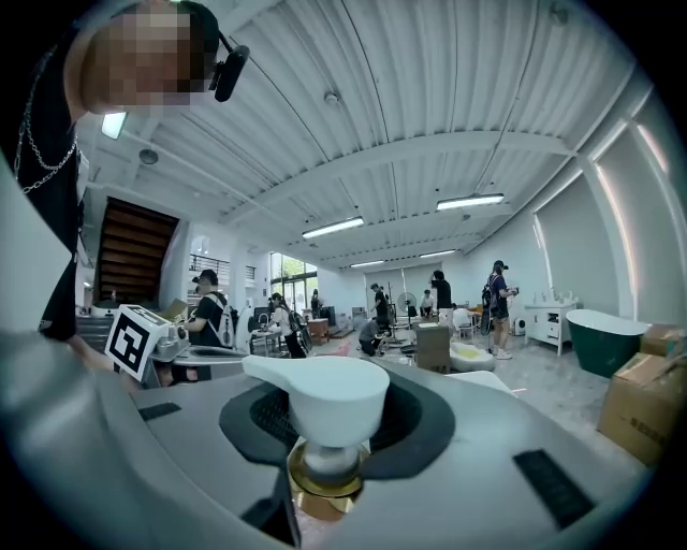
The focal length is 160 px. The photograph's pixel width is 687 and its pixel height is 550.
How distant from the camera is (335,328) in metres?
5.185

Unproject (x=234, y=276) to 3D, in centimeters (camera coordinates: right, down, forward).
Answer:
(-185.9, -3.6, 256.1)

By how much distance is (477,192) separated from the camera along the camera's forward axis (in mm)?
2140

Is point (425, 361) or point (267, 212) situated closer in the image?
point (425, 361)

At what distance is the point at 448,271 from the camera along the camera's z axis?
485.2 centimetres

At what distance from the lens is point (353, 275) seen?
5152 mm

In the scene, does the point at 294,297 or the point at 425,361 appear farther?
the point at 294,297

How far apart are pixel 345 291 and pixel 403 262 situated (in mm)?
2078

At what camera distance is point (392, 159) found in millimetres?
1493

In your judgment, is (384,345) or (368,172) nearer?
(368,172)

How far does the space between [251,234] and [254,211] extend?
3.091 ft

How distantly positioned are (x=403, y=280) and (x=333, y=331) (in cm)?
278.8

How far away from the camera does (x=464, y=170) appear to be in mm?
1751

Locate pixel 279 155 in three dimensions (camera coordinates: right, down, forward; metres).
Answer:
(-0.692, -1.407, 1.526)

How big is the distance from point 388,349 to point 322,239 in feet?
10.024

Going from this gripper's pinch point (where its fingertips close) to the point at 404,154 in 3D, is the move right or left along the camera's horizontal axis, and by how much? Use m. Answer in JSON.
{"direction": "right", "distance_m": 0.684}

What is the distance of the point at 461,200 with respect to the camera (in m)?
2.010

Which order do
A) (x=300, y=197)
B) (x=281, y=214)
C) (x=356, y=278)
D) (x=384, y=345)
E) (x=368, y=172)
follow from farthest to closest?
(x=356, y=278), (x=384, y=345), (x=281, y=214), (x=300, y=197), (x=368, y=172)

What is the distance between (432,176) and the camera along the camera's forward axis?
1969 millimetres

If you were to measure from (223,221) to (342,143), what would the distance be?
2.327 m

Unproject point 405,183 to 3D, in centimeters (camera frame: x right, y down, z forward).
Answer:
(97.5, -143.9, 214.6)

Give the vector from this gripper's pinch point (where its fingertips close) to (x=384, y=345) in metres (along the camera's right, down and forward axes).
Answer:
(1.094, 1.583, 3.635)

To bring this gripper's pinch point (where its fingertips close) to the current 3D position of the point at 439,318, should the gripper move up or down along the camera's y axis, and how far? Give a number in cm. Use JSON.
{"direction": "down", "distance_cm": 54.1}

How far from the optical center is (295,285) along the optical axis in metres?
5.462

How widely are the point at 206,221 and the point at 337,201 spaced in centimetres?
219.8

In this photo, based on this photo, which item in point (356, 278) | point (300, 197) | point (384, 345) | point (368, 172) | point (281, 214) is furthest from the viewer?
point (356, 278)

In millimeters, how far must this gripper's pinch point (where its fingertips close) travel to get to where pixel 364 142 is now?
2079
